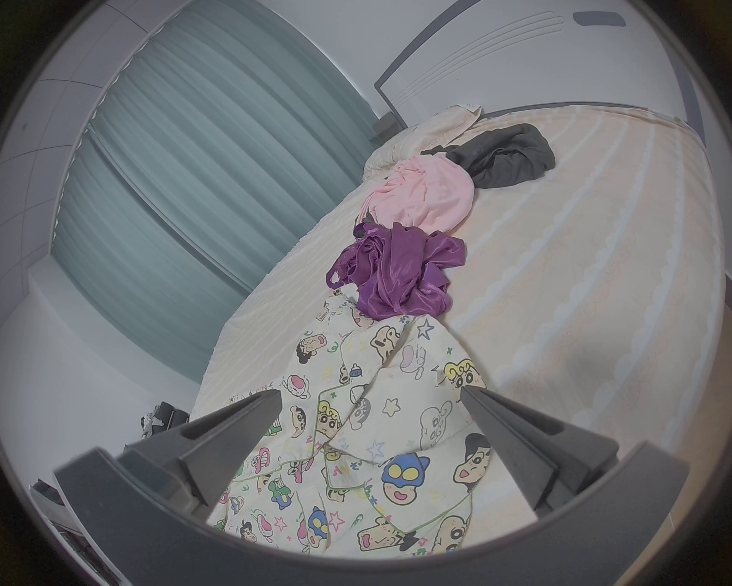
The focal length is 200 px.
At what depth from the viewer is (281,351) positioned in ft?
1.455

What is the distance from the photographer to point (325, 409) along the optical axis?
232 millimetres

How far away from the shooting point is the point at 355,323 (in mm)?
279

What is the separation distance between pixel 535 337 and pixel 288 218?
1.576 meters

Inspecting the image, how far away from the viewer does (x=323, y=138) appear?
3.974 ft

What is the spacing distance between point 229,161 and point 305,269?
1.177m

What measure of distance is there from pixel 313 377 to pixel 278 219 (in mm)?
1412

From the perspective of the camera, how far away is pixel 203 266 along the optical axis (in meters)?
1.348

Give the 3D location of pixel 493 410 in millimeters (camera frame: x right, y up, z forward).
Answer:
(52, -47, 63)

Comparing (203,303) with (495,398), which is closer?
(495,398)

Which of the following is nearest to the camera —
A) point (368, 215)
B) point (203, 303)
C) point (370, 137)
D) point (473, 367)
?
point (473, 367)

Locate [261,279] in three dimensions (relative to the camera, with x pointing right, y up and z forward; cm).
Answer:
(-87.1, 12.1, 154.9)

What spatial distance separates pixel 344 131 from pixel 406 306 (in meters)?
1.649

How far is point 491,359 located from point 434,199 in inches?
10.28

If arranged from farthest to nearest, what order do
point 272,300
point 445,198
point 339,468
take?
point 272,300 → point 445,198 → point 339,468

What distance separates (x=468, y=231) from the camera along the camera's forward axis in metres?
0.292

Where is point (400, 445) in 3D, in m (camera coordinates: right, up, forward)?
(0.035, -0.150, 0.164)

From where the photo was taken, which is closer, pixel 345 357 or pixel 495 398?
pixel 495 398

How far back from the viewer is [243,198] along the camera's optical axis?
1.226 m

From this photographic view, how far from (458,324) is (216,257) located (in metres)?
1.770

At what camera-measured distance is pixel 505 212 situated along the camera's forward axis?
260 mm

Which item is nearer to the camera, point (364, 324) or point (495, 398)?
point (495, 398)

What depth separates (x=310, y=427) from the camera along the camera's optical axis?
0.233 meters
